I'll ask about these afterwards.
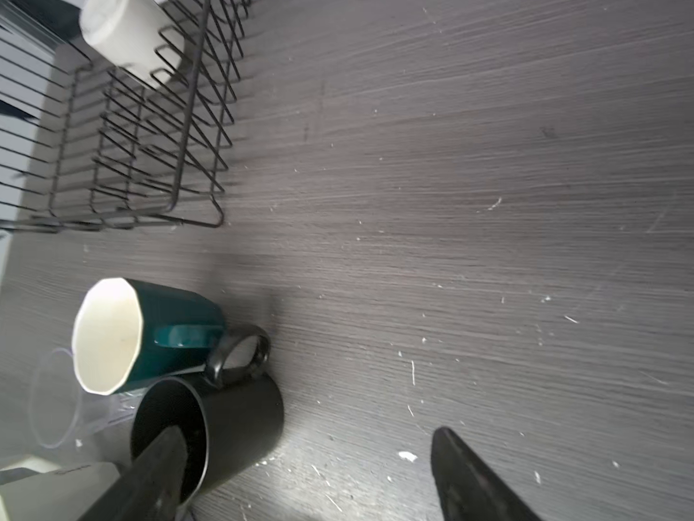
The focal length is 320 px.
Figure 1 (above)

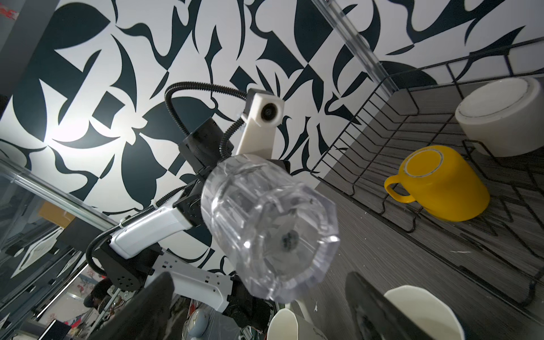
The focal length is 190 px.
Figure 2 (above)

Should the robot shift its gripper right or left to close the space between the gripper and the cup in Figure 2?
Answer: right
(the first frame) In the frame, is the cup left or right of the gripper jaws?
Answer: left
